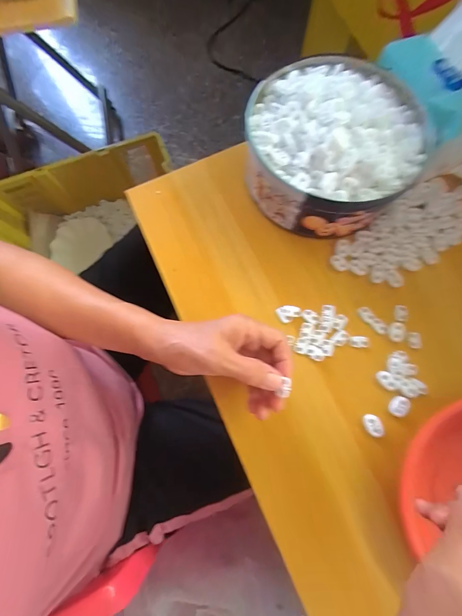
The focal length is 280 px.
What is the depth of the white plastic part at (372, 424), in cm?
29.7
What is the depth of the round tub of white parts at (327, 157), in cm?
31.8
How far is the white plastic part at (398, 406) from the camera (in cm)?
30.0
